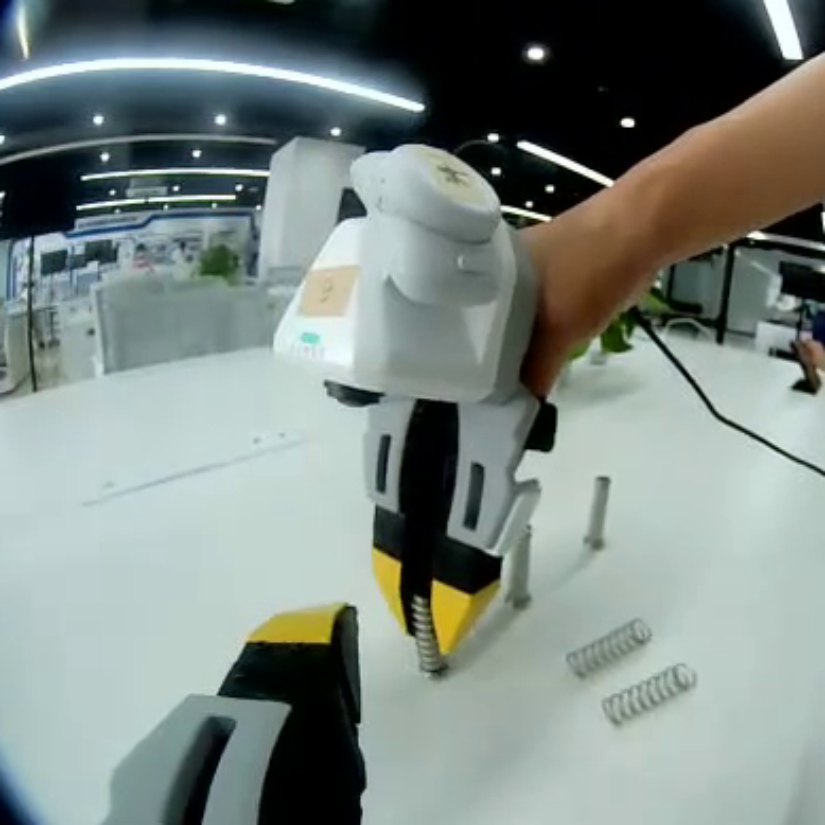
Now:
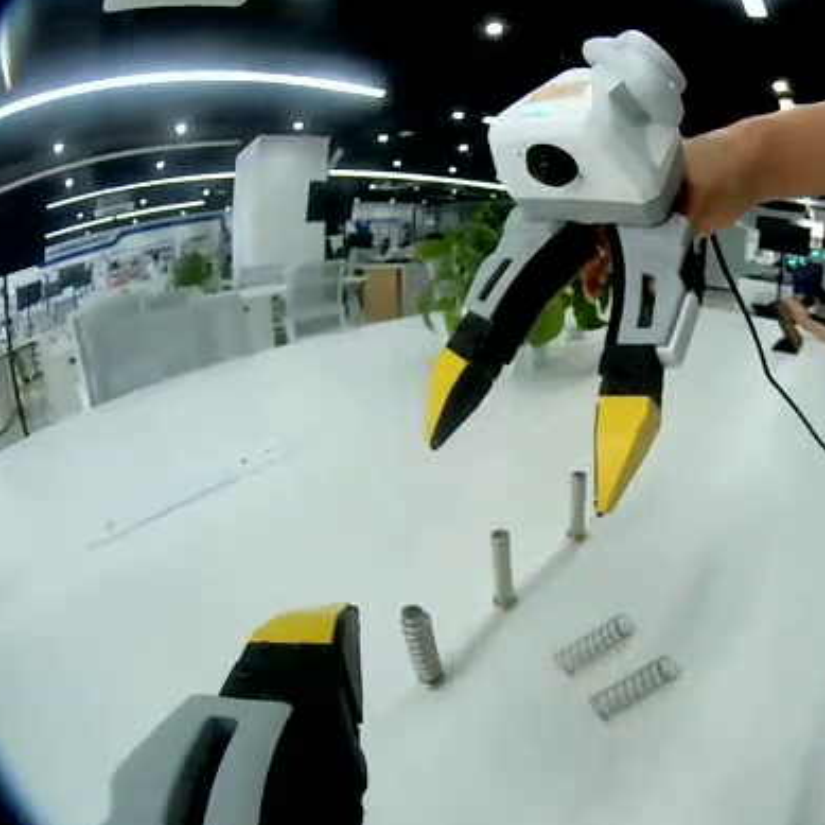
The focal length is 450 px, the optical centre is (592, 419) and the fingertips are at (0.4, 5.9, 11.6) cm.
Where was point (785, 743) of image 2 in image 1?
[791, 748]
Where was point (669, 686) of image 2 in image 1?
[684, 694]
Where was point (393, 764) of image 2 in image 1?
[389, 754]
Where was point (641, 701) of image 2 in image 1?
[655, 707]
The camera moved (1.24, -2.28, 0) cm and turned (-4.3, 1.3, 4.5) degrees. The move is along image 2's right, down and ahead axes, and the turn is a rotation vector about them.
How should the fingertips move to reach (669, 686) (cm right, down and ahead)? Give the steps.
Same point in image 1: (684, 694)
Lens distortion: large, but it mostly cancels out here
With the camera's turn undone = (684, 694) rotated by (4.3, -1.3, -4.5) degrees = (689, 641)
Parallax in y = 641 - 686 = -45 px
Pixels from centre = 641 - 419 = 222 px
Depth = (focal length × move down - pixels from centre × move ahead) / parallax = (450 × (-2.28) - 222 × 0) / (-45) = (-1026 - 0) / (-45) = -1026 / (-45) = 22.8 cm
Right of the camera ≈ 4.5 cm
Down from the camera ≈ 15.7 cm
From the fingertips = (right, down, depth) - fingertips = (4.5, 15.7, 22.8) - (0.4, 5.9, 11.6) = (4.1, 9.8, 11.2) cm
If I closed now, would that point be between the fingertips? no
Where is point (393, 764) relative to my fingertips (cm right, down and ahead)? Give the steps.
Same point in image 1: (389, 754)
Lens distortion: too large to triangulate
Depth by eye ≈ 15.7 cm
Right of the camera ≈ -9.9 cm
Down from the camera ≈ 17.2 cm
From the fingertips = (right, down, depth) - fingertips = (-9.9, 17.2, 15.7) - (0.4, 5.9, 11.6) = (-10.3, 11.3, 4.1) cm
If I closed now, would that point be between the fingertips? no
